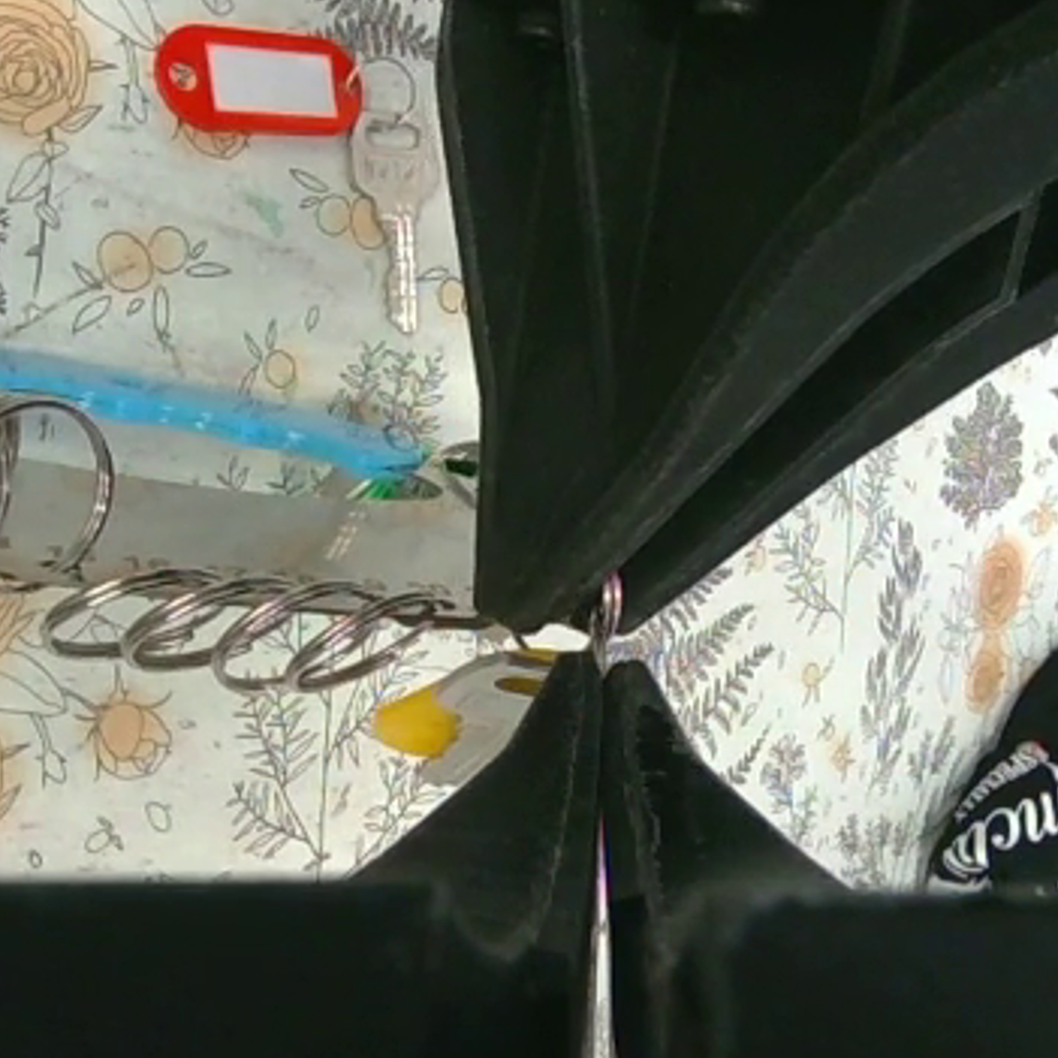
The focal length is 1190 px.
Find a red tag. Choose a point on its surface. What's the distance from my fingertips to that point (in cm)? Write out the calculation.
Where the fingertips would meet: pixel (605, 682), depth ≈ 14.9 cm
Red tag: pixel (254, 82), depth ≈ 25.8 cm
Forward = object depth − fingertip depth = 25.8 − 14.9 = 10.9 cm
Right of the fingertips ≈ -7.7 cm
Down from the fingertips ≈ -11.8 cm
Total distance = √(forward² + right² + down²) = √(10.9² + (-7.7)² + (-11.8)²) = 17.8 cm
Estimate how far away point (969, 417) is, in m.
0.47
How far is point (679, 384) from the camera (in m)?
0.13
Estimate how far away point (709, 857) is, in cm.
8.3
